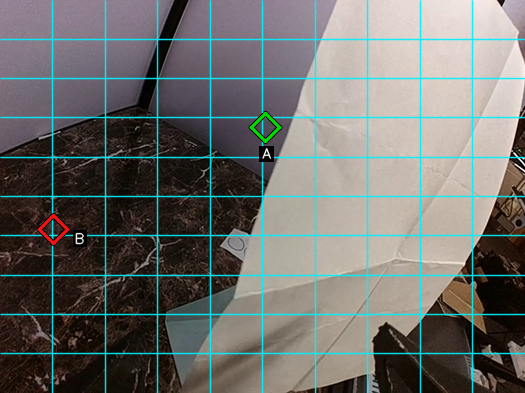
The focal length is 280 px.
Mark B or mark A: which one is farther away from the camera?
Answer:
mark A
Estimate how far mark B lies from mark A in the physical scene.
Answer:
23.6 inches
